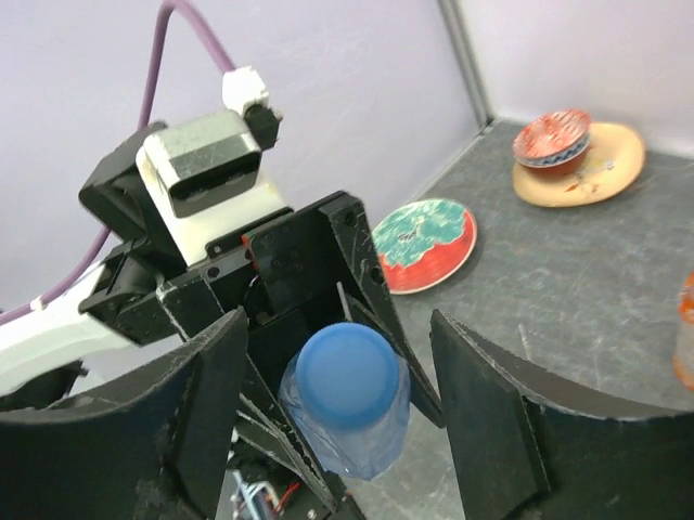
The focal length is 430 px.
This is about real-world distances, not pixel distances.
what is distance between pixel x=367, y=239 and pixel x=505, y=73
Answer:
78.0 cm.
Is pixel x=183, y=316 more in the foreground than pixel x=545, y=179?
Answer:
Yes.
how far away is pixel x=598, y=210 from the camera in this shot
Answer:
65.7 cm.
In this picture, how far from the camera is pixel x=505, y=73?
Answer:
83.7 cm.
